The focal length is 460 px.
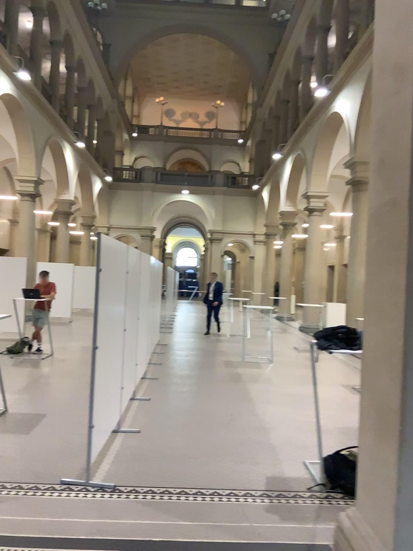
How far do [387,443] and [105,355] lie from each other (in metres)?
2.46

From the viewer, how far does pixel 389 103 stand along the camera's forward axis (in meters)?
2.54

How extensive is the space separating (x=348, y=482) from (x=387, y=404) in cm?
147

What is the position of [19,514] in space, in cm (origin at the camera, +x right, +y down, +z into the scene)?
(-123, 161, 302)

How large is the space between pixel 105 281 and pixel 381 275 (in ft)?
7.25

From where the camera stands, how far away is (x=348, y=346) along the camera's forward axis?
358 centimetres

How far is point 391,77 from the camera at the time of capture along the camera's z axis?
2.55m

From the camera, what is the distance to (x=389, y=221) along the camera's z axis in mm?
2465

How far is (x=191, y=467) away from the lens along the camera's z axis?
3.86 metres

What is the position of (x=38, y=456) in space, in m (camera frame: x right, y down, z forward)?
(-1.44, 1.61, 3.96)

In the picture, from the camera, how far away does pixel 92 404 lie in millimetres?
3625

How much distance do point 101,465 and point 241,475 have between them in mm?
1170

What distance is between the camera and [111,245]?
12.9 ft

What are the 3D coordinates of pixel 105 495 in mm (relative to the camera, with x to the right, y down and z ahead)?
(-727, 1635, 3326)

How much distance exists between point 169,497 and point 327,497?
116 cm

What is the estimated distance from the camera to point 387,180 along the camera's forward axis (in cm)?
251

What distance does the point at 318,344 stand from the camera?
3639 millimetres
